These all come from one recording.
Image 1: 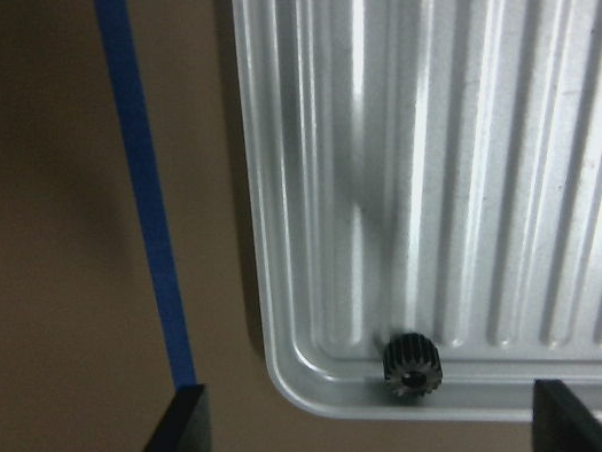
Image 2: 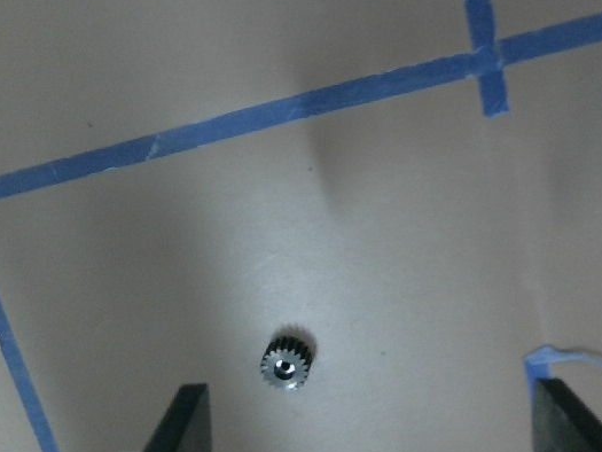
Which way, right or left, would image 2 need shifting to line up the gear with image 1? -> right
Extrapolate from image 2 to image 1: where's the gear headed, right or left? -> right
